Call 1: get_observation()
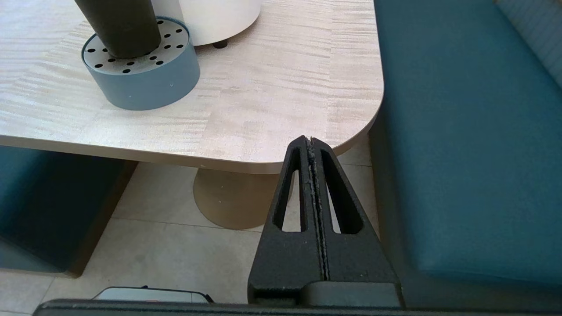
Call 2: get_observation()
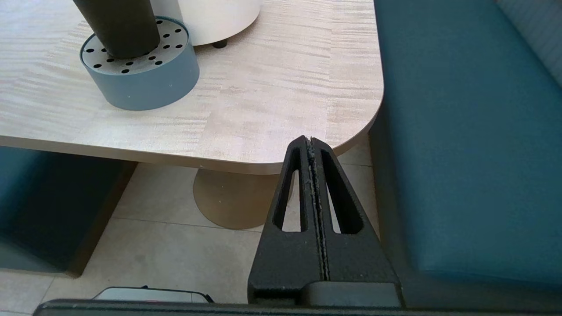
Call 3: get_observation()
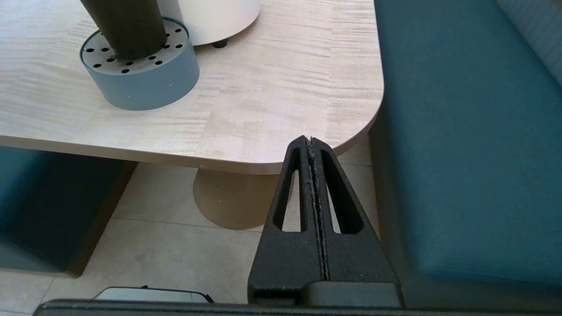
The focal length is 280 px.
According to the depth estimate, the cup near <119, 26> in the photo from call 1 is 27.9 cm from the camera.
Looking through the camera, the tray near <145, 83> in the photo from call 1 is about 30.0 cm away.
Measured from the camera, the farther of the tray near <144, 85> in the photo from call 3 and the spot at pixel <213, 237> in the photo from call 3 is the spot at pixel <213, 237> in the photo from call 3.
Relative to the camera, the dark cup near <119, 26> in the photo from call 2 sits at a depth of 27.9 cm.
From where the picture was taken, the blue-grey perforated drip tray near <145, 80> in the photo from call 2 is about 29.6 cm away.
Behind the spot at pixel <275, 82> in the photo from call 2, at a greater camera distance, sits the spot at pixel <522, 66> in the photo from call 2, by 45.5 cm.
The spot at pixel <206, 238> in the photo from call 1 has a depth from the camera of 100.4 cm.
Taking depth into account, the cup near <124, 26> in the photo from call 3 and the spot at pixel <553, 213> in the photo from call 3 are 78.3 cm apart.
